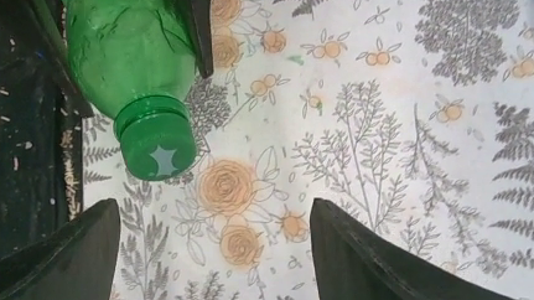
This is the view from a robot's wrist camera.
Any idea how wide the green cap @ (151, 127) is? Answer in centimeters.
approximately 2.9 cm
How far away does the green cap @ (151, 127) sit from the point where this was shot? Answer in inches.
approximately 7.5 in
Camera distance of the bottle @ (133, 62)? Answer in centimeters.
approximately 20.8 cm
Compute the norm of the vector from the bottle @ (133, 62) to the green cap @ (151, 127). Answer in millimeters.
approximately 35 mm
